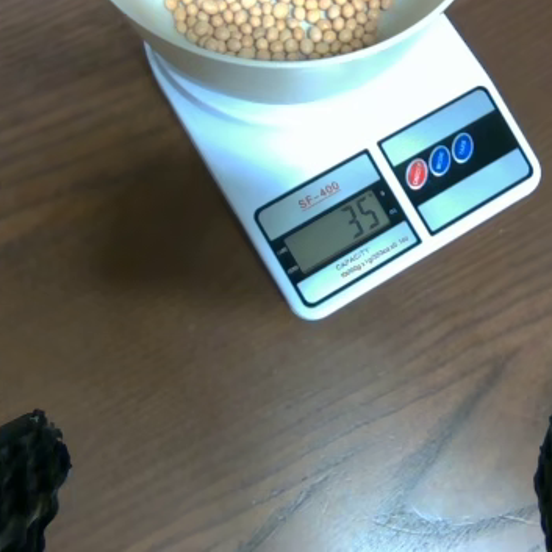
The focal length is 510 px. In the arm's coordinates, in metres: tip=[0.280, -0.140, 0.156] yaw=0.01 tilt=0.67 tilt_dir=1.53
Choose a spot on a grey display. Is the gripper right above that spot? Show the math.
Grey display: at (352, 224)
Spot straight below the gripper: (288, 408)
Gap right in the picture: about 0.030 m
Gap up in the picture: about 0.091 m
Picture right, in the arm's axes = (cos(yaw), sin(yaw)) = (cos(0.01), sin(0.01)) = (1.000, 0.010)
Picture up, in the arm's axes = (-sin(yaw), cos(yaw)) = (-0.010, 1.000)
Move = gap right * picture right + gap up * picture up = 0.030 * (1.000, 0.010) + 0.091 * (-0.010, 1.000) = (0.029, 0.091) m
New position = tip + move = (0.280, -0.140) + (0.029, 0.091) = (0.309, -0.049) m
Distance to move = sqrt(0.029^2 + 0.091^2) = 0.096 m
Lined up (within 0.02 m)? 0.096 >= 0.02, so no
